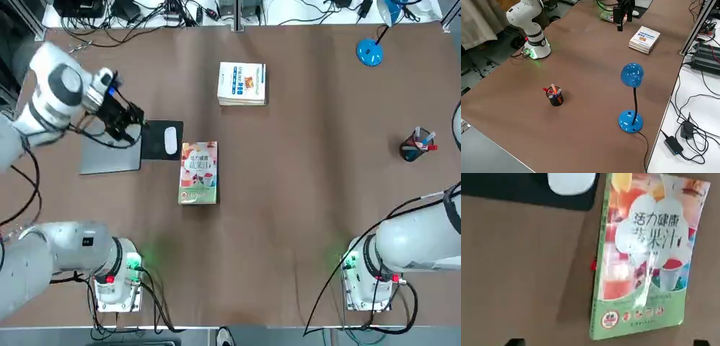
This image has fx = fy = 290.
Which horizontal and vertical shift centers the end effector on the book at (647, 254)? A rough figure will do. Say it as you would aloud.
Four centimetres right, one centimetre up.
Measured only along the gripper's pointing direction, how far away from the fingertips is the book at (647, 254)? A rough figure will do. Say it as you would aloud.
Twenty-eight centimetres.
